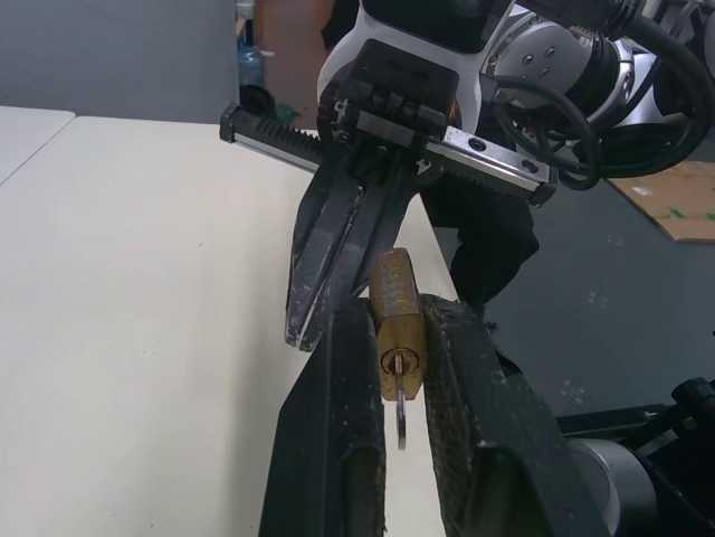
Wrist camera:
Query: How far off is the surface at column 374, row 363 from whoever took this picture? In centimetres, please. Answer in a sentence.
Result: The scene depth at the surface at column 374, row 363 is 7.1 centimetres.
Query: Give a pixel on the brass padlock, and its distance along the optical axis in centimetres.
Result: column 398, row 331, 8.9 centimetres
